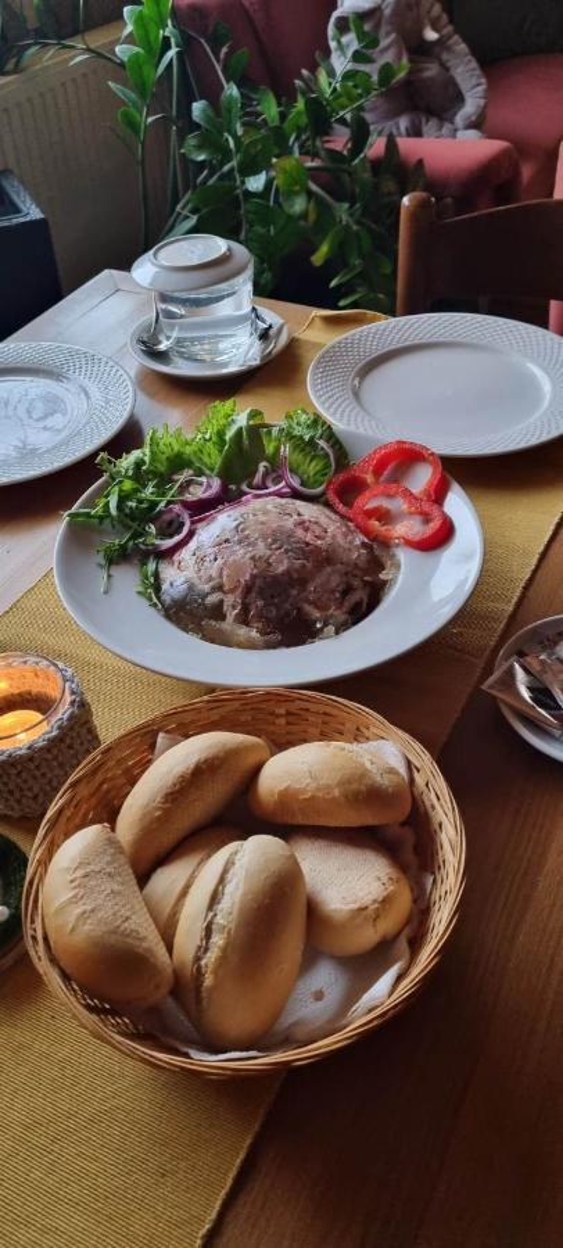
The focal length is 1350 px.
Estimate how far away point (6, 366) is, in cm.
124.4
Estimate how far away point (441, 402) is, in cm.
116.1
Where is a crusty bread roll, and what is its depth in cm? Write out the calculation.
Location: (240, 942)
Edge pixels: (221, 1047), (262, 836)
Apparent size = sqrt((262 - 221)^2 + (1047 - 836)^2) = 215 px
Physical size: about 10.7 cm
Depth = focal length * physical size / apparent size = 1350 * 10.7 / 215 = 67.2 cm
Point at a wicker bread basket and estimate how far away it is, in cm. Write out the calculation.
Location: (282, 731)
Edge pixels: (24, 910), (452, 798)
Apparent size = sqrt((452 - 24)^2 + (910 - 798)^2) = 442 px
Physical size: about 24.7 cm
Depth = focal length * physical size / apparent size = 1350 * 24.7 / 442 = 75.4 cm
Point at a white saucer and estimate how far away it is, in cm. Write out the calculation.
Location: (205, 365)
Edge pixels: (136, 359), (286, 345)
Apparent size = sqrt((286 - 136)^2 + (359 - 345)^2) = 151 px
Physical size: about 13.8 cm
Depth = focal length * physical size / apparent size = 1350 * 13.8 / 151 = 123.4 cm
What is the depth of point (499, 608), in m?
0.972
